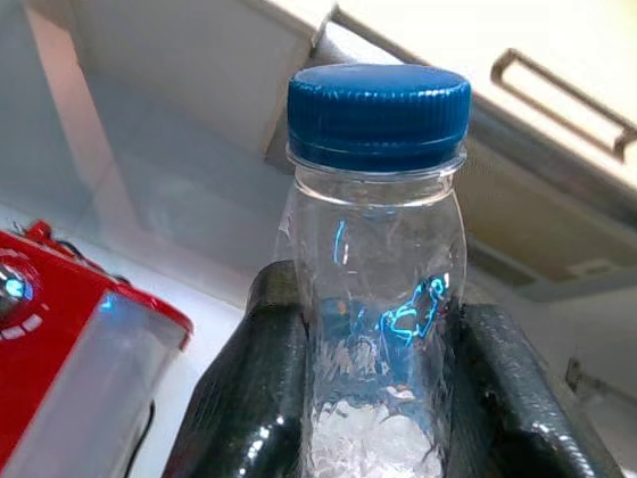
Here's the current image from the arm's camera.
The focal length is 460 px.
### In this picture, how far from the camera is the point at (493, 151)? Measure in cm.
49.0 centimeters

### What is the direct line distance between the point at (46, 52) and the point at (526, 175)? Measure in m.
0.643 meters

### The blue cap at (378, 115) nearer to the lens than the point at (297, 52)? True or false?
true

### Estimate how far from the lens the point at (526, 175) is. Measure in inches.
19.8 inches

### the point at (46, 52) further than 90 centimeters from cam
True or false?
false

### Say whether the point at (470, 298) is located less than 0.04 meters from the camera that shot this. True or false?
false

